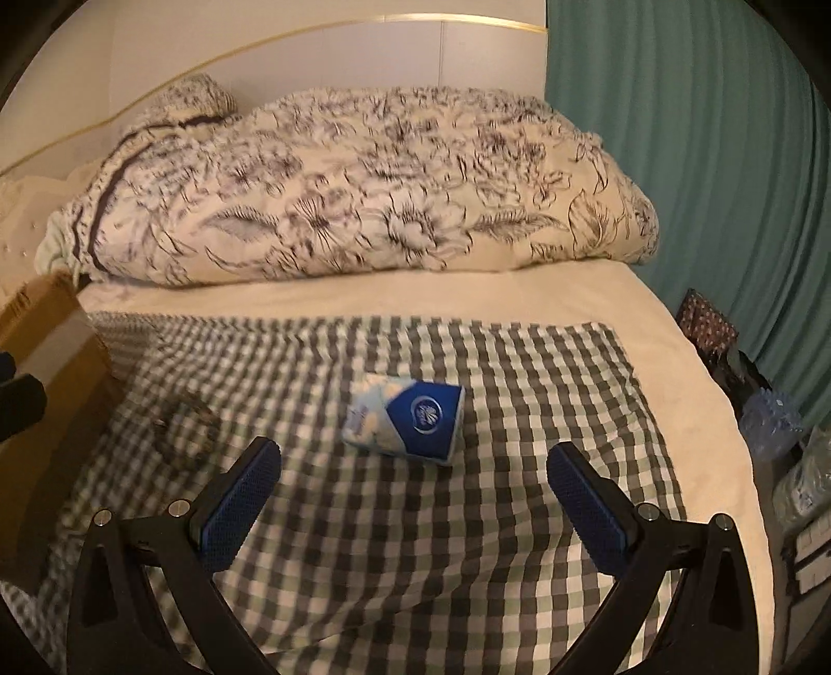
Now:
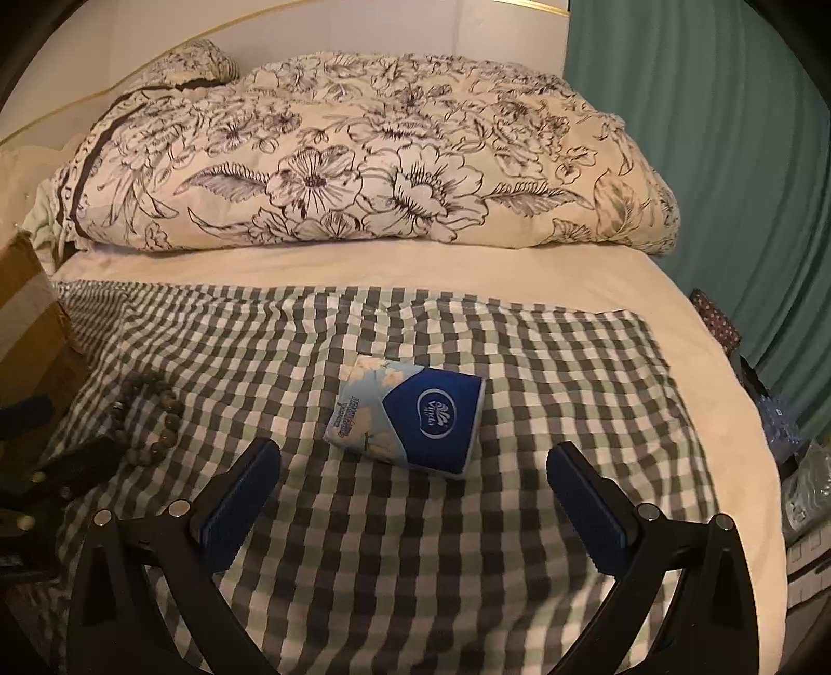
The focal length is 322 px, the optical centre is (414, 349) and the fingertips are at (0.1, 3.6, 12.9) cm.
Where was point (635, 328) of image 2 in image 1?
[602, 337]
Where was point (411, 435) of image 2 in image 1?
[408, 432]
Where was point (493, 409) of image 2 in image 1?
[473, 410]
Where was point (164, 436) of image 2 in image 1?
[207, 446]
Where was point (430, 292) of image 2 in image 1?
[422, 318]
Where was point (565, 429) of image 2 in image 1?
[532, 424]
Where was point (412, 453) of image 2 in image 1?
[409, 446]
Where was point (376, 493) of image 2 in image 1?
[383, 478]
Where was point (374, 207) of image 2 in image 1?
[372, 244]
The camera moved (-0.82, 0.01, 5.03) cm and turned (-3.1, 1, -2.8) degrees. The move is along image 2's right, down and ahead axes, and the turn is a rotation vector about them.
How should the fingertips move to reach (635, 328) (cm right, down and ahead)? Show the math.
Same point in image 1: (602, 337)
Lens distortion: too large to triangulate
Estimated depth ≈ 21.6 cm
Right of the camera ≈ 18.0 cm
Down from the camera ≈ -1.7 cm
From the fingertips = (right, down, depth) - fingertips = (18.0, -1.7, 21.6) - (0.1, 3.6, 12.9) = (17.9, -5.3, 8.7) cm
If I closed now, would that point be between the fingertips? no
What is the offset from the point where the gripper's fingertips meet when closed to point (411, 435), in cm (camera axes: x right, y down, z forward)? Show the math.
Same point in image 1: (408, 432)
Lens distortion: small
Without the rotation = (408, 432) rotated by (3.1, -1, 2.8) degrees = (399, 413)
Shift in y = 413 - 435 = -22 px
Pixels from centre = 413 - 349 = 64 px
Depth = (focal length × move down - pixels from centre × move ahead) / shift = (322 × 0.01 - 64 × 5.03) / (-22) = (3.22 - 321.92) / (-22) = -318.7 / (-22) = 14.5 cm
Right of the camera = (x - centre x) × depth / focal length = (411 - 414) × 14.5 / 322 = -0.1 cm
Down from the camera = (y - centre y) × depth / focal length = (435 - 349) × 14.5 / 322 = 3.9 cm
From the fingertips = (right, down, depth) - fingertips = (-0.1, 3.9, 14.5) - (0.1, 3.6, 12.9) = (-0.2, 0.3, 1.6) cm
If I closed now, would that point be between the fingertips? maybe
